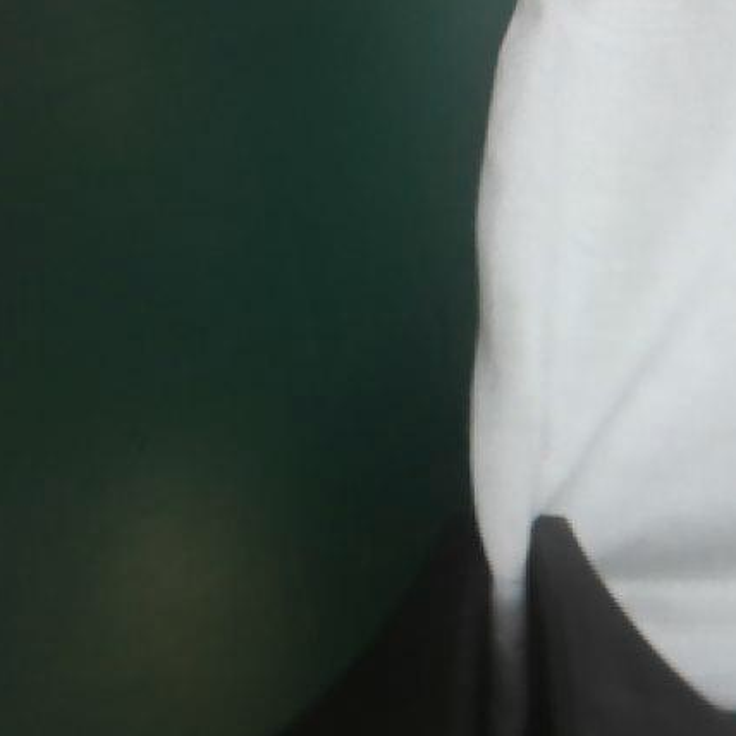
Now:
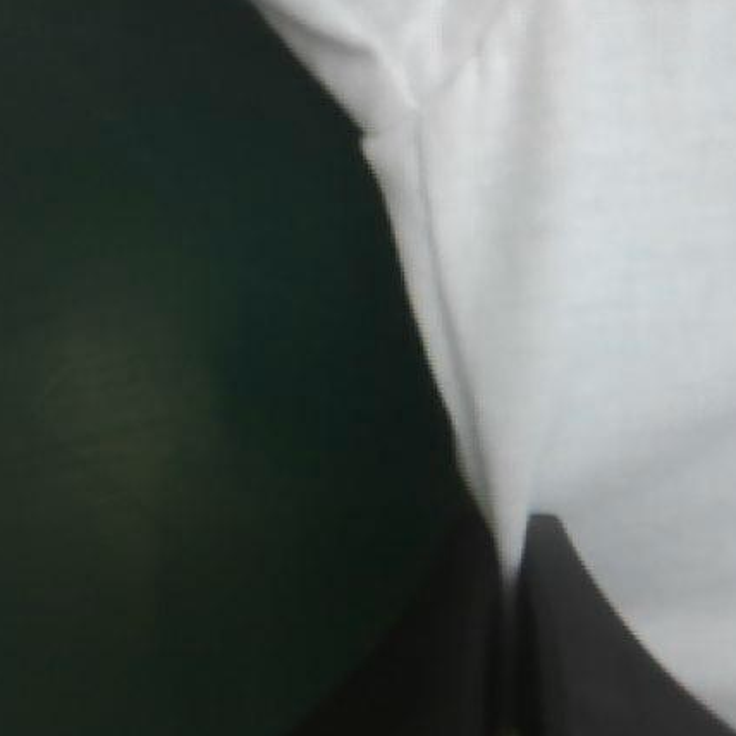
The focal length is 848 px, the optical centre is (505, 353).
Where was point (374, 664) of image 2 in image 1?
on the gripper
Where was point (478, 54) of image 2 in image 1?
out of view
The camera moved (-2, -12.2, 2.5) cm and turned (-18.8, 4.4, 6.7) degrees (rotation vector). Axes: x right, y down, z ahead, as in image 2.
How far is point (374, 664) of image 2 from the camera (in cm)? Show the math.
In image 1: it moves with the camera, so can't triangulate
Estimated depth ≈ 8.0 cm
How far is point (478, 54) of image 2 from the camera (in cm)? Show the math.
In image 1: out of view, so can't triangulate
Estimated depth ≈ 12.9 cm
